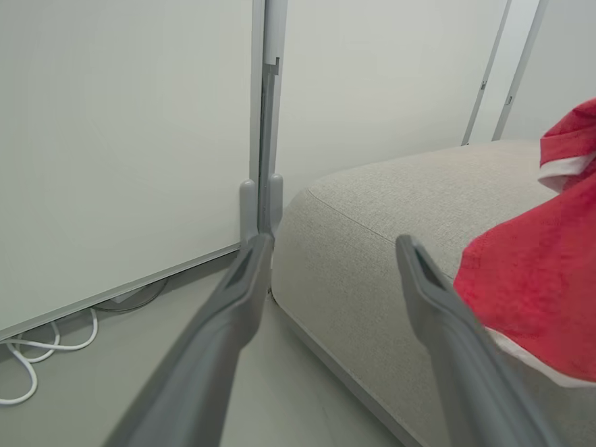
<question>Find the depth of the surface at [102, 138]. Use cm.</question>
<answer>55.1</answer>
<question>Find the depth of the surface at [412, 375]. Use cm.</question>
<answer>37.2</answer>
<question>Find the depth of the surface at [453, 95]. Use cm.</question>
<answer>115.1</answer>
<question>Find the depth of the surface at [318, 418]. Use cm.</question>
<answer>53.8</answer>
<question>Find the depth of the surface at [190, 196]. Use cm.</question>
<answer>69.3</answer>
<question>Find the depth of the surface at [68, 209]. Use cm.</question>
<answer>56.3</answer>
